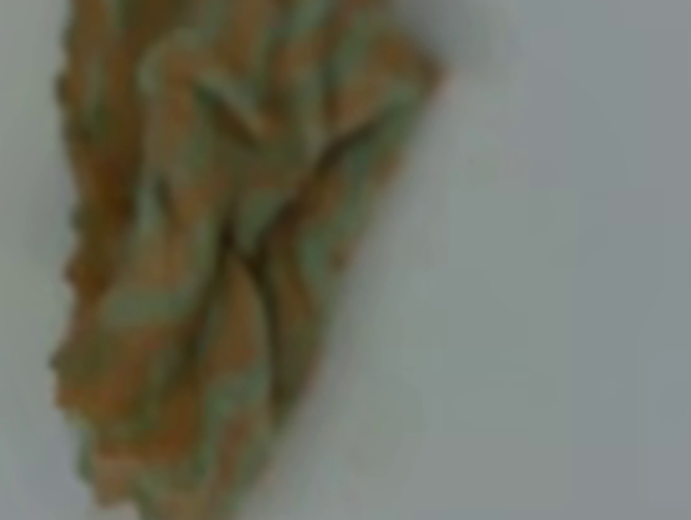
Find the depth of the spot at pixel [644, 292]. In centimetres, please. 31.9 centimetres.
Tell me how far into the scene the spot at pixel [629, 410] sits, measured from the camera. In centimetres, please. 32.3 centimetres.
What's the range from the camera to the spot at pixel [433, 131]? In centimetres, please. 32.3 centimetres.
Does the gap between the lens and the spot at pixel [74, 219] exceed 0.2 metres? Yep.
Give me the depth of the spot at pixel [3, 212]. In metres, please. 0.315 metres.
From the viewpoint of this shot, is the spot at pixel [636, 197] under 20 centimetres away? Nope.
